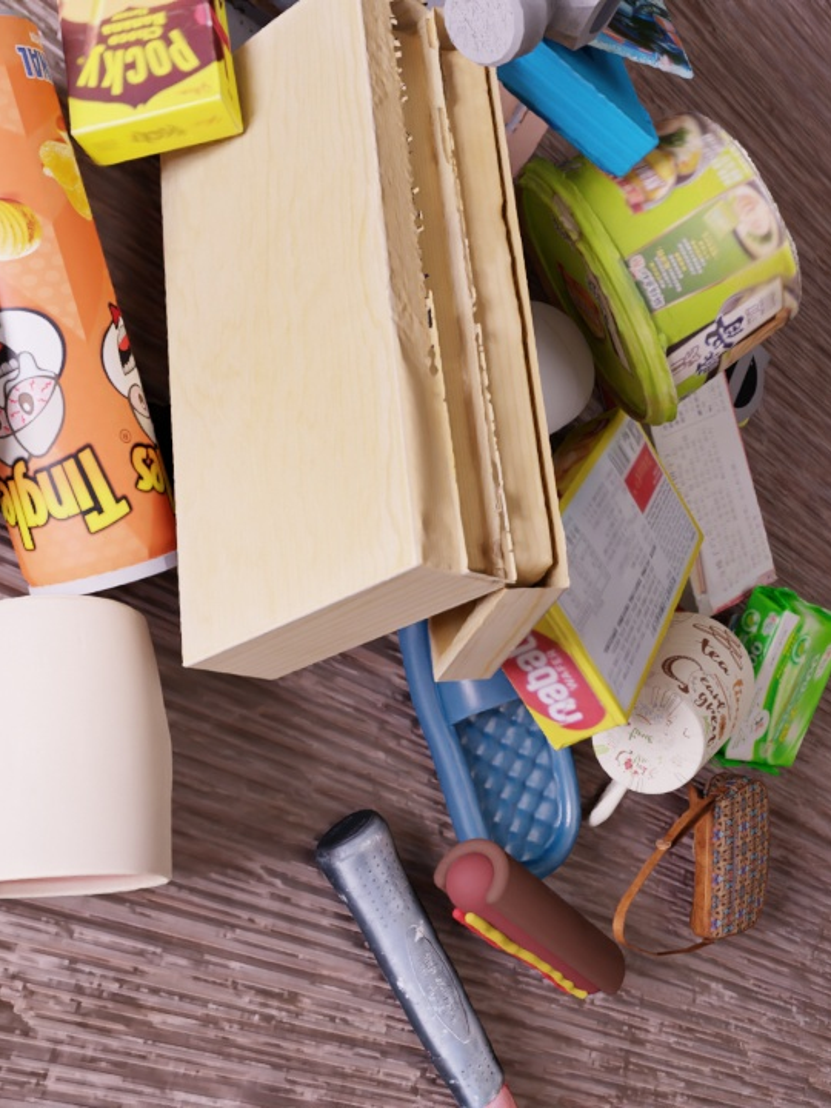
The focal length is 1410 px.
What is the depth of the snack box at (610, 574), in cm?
71.1
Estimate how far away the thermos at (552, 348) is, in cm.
66.2
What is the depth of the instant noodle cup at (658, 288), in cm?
70.9
